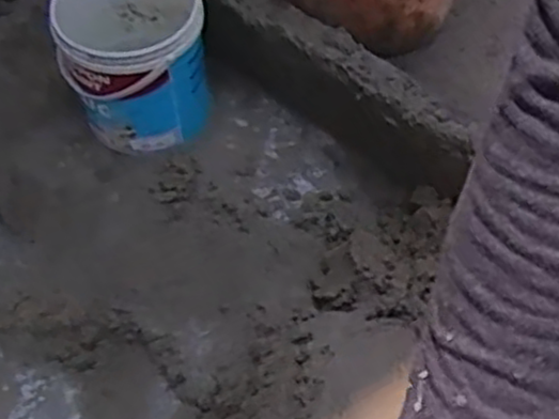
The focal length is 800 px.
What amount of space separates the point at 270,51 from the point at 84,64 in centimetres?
24.7

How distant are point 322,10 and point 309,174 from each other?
0.220 m

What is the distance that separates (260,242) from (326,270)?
9.6 cm

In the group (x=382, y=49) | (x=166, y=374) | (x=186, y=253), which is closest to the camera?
(x=166, y=374)

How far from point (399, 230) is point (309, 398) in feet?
0.903

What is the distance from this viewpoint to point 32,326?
3.061 feet

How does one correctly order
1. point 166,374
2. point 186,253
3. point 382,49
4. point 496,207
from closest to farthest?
point 496,207, point 166,374, point 186,253, point 382,49

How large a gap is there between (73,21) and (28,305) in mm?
360

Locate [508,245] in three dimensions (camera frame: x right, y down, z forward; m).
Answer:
(0.089, 0.014, 0.308)

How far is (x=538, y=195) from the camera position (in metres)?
0.297

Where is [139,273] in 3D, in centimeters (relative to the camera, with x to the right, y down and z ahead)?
(-17.0, 7.8, 99.6)

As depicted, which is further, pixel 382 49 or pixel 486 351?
pixel 382 49

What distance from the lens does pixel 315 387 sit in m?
0.836

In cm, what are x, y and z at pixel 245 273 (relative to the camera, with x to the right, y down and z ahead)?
(-4.2, 7.8, 99.3)

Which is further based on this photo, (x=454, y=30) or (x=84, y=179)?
(x=454, y=30)

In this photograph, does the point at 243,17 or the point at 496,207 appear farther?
the point at 243,17

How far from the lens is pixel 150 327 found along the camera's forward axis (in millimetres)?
934

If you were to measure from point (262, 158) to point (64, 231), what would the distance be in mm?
268

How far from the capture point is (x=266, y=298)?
0.964 meters

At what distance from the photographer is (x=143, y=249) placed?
102.0 centimetres

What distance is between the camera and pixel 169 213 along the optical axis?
104.0 centimetres

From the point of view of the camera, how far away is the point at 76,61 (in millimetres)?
946

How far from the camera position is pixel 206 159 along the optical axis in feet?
3.508
